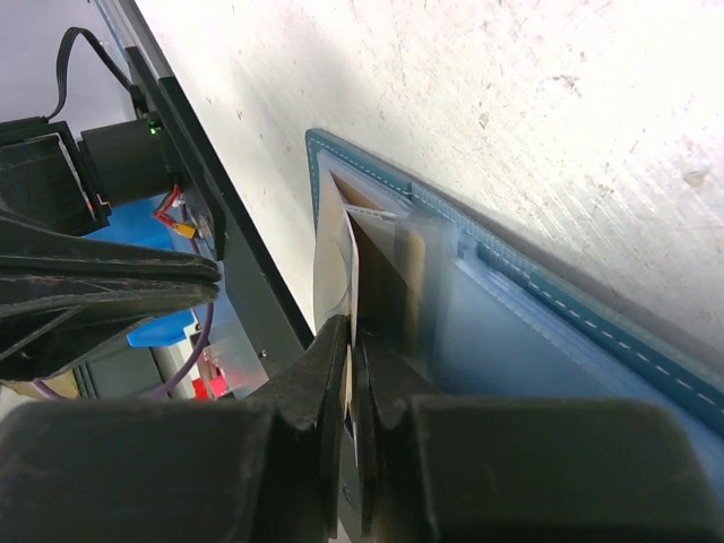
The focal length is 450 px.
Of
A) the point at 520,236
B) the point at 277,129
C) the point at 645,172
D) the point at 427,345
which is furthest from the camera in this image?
the point at 277,129

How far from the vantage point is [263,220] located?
249 mm

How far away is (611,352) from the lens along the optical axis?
0.254 ft

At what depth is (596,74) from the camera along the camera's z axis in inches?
2.66

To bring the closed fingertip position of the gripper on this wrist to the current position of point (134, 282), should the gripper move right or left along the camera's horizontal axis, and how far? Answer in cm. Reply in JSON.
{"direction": "left", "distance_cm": 6.3}

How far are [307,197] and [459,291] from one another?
0.097 m

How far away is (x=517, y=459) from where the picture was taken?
0.031 m

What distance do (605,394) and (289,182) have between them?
0.151 meters

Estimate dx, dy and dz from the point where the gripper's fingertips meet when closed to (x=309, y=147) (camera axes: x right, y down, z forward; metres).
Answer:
(-0.015, -0.062, 0.010)

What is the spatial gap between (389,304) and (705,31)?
90 mm

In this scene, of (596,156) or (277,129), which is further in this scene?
(277,129)

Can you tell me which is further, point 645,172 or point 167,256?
point 167,256

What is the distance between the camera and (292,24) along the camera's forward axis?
142 millimetres

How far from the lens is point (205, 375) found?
91.5 centimetres

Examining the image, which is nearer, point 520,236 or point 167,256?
point 520,236

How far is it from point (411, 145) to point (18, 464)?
0.101 m

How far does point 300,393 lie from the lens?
8.2cm

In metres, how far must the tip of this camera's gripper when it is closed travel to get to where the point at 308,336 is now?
0.124

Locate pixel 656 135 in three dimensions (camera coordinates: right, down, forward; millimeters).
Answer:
(43, -19, 63)

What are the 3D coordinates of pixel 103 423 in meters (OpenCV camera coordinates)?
(-0.019, 0.011, 0.032)

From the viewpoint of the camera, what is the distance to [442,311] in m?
0.110

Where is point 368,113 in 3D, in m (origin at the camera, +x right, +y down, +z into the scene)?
(0.002, -0.043, 0.124)

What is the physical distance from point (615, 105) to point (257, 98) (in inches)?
6.21

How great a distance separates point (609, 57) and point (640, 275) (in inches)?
1.37

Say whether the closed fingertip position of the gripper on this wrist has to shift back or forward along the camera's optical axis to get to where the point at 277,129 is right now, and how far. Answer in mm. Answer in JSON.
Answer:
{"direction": "forward", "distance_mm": 35}

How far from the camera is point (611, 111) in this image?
68mm

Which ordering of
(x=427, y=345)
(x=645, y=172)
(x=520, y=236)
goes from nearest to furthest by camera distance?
(x=645, y=172), (x=520, y=236), (x=427, y=345)
